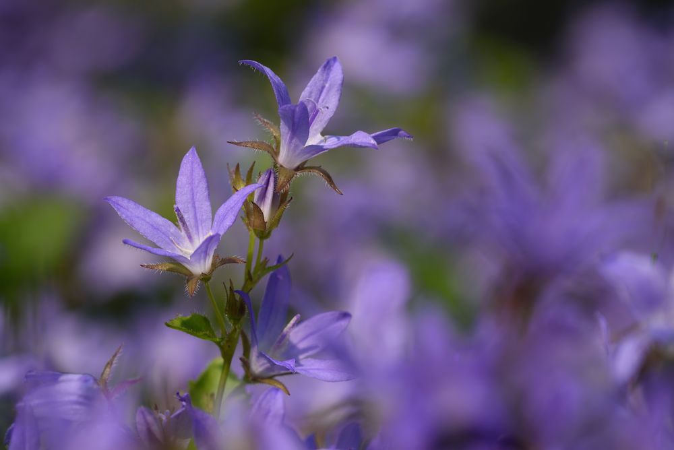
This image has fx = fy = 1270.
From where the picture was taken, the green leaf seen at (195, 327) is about 21 centimeters away.
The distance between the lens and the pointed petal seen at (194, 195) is 22 centimeters.
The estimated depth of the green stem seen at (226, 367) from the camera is 21 centimeters.
